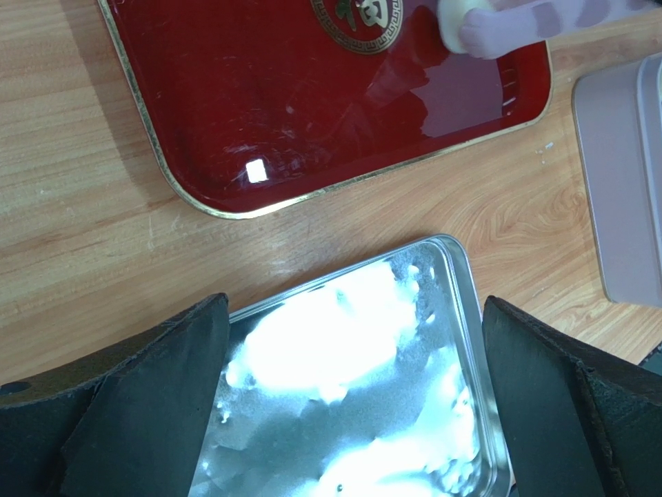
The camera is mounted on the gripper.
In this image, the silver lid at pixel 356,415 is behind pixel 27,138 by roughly 2.7 inches.
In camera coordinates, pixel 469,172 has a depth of 10.5 inches.
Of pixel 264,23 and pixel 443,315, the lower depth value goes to pixel 264,23.
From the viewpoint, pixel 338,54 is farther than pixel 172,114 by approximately 1.3 inches.
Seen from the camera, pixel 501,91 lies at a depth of 10.8 inches.
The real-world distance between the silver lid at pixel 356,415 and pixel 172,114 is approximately 6.6 inches.
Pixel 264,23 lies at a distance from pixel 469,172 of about 5.6 inches.
